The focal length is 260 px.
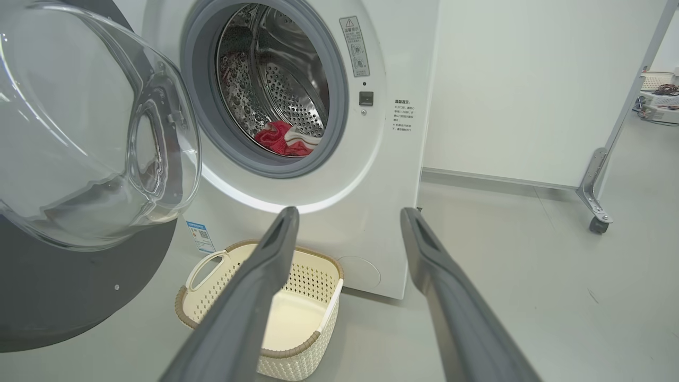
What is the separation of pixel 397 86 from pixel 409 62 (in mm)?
31

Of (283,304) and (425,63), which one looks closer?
(425,63)

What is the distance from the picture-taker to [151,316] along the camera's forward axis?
580 mm

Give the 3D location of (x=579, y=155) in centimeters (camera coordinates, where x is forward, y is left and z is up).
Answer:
(81.3, -78.6, 17.8)

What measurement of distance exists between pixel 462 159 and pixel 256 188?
29.84 inches

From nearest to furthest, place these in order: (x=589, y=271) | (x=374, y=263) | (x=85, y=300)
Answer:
(x=85, y=300), (x=374, y=263), (x=589, y=271)

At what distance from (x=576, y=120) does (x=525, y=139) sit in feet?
0.462

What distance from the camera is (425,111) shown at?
358mm

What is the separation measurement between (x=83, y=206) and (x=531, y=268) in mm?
901

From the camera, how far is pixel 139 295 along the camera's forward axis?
2.072 ft

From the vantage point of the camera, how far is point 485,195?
99.3cm

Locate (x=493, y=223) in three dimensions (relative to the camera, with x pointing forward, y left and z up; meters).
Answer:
(0.848, -0.514, -0.043)

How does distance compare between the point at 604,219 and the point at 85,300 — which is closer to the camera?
the point at 85,300

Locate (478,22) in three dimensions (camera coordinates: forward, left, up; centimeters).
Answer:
(71.5, -39.9, 53.4)

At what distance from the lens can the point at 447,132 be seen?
35.88 inches

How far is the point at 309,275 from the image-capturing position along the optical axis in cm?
57.6

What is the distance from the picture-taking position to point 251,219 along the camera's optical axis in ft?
1.895

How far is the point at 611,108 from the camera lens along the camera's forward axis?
28.14 inches

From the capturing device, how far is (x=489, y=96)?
80.6cm

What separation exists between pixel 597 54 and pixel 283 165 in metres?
0.899

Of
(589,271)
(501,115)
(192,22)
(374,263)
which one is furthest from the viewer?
(501,115)

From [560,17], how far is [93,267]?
43.71 inches
